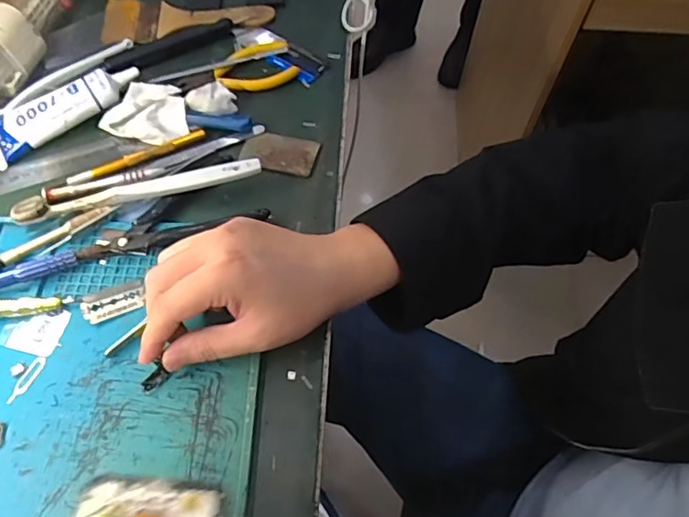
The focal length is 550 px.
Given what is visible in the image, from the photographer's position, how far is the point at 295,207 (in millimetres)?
416

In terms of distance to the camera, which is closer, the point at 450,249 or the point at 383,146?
the point at 450,249

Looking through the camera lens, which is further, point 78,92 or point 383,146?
point 383,146

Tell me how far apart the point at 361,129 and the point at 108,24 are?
121.4 centimetres

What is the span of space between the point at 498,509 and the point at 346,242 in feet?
0.992

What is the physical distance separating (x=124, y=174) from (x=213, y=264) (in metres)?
0.166

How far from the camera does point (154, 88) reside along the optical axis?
1.505 ft

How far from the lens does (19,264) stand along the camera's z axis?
1.189 feet

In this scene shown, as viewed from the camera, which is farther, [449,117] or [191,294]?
[449,117]

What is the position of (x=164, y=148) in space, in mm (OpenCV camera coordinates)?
(-147, -90, 435)

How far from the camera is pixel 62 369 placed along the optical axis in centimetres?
33.5

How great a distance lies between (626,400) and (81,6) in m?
0.610

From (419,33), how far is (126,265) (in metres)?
1.543

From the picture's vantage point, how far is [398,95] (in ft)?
5.310

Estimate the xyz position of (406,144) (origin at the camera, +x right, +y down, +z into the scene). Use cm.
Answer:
(18.9, -36.0, 178.2)

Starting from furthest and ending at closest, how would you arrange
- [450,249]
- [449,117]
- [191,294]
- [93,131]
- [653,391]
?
[449,117] → [93,131] → [450,249] → [653,391] → [191,294]

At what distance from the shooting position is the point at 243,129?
1.471ft

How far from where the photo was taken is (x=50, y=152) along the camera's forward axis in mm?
436

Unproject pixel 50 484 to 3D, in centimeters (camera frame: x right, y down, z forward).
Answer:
(-17.1, 13.1, 29.8)

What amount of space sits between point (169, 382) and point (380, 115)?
1438 millimetres

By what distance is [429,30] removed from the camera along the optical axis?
1721 millimetres

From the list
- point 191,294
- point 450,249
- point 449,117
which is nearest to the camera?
point 191,294

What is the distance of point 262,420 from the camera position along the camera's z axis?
0.329m
